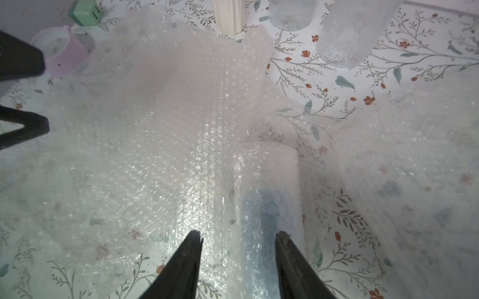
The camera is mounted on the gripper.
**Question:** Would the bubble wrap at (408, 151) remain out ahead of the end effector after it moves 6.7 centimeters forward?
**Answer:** Yep.

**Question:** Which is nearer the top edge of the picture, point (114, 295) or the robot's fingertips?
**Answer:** The robot's fingertips are nearer the top of the picture than point (114, 295).

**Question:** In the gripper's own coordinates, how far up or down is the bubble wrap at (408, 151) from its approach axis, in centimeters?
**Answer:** Move 2.0 centimeters down.

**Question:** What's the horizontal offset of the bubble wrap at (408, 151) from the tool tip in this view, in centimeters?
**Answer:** Something like 23.4 centimeters to the right.

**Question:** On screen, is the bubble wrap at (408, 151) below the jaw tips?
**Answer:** Nope.

